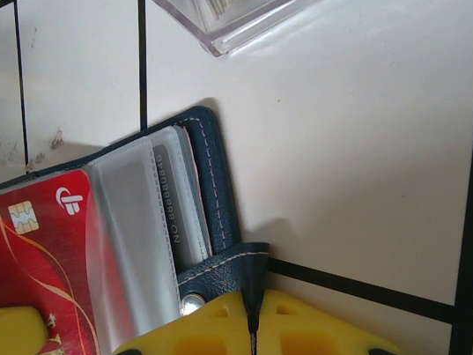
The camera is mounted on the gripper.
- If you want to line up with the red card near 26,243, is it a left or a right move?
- left
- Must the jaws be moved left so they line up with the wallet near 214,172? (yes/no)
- yes
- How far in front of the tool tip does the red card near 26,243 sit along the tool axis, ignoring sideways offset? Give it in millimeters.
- 36 mm
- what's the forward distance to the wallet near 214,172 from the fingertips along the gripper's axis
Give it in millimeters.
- 22 mm
